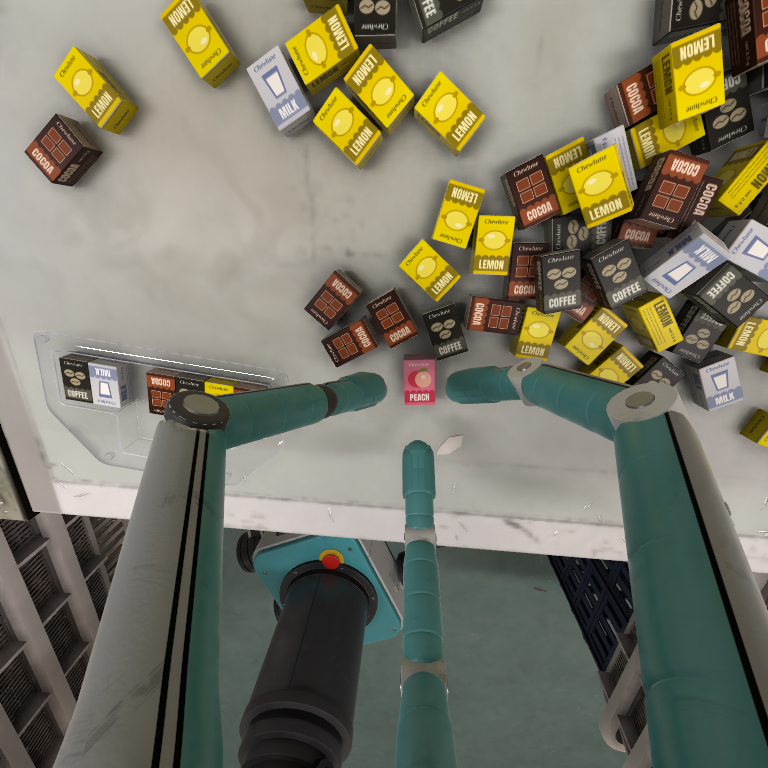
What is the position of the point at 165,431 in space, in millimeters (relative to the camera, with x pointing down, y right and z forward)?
(10, -47, 82)

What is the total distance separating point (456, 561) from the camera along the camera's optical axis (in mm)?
1207

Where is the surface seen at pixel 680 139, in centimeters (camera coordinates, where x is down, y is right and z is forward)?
(-10.0, 12.1, 15.4)

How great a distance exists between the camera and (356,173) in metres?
0.178

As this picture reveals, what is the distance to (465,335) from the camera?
0.657ft

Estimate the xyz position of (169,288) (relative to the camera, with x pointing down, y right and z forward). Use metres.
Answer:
(-0.052, -0.116, 0.203)

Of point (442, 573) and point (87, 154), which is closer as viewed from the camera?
point (87, 154)

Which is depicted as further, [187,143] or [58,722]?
[58,722]

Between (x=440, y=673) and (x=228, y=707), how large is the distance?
2020 mm

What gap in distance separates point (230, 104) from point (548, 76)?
0.460 feet

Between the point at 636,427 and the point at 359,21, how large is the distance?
0.178 m

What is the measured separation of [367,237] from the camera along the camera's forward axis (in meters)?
0.187

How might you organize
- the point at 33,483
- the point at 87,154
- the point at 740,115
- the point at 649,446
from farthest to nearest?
the point at 33,483 → the point at 87,154 → the point at 740,115 → the point at 649,446

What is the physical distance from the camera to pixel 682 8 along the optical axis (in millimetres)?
140

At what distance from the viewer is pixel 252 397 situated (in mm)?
106

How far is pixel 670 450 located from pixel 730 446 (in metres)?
0.202

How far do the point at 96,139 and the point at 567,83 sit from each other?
21.7 cm

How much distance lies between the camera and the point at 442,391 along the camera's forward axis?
21.2 centimetres

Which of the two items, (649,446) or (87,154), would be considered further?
(87,154)

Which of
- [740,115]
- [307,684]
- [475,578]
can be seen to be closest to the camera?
[740,115]

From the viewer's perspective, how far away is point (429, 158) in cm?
17.3

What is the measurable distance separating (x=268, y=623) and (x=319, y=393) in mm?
1566

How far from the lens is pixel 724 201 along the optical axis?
0.514 feet
